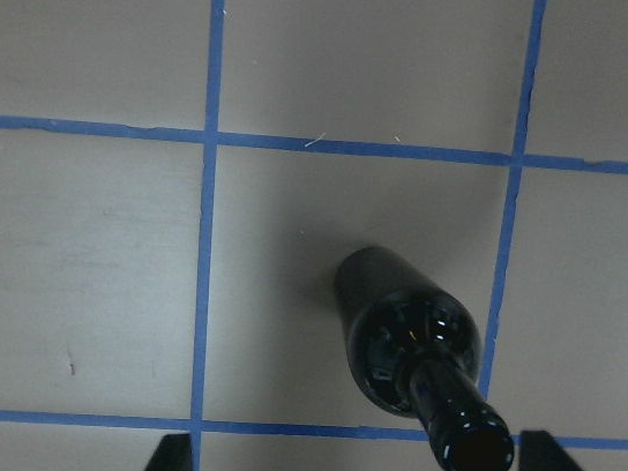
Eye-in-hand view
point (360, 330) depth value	11.2 inches
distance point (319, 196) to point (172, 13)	6.8 inches
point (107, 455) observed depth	17.6 inches
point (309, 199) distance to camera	16.6 inches
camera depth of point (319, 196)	16.6 inches
